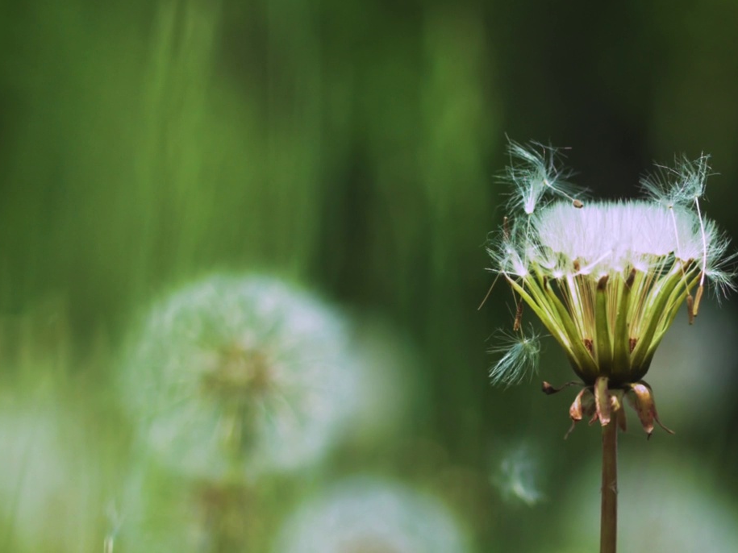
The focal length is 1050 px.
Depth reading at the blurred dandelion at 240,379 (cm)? 17.9
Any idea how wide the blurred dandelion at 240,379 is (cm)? 4.0
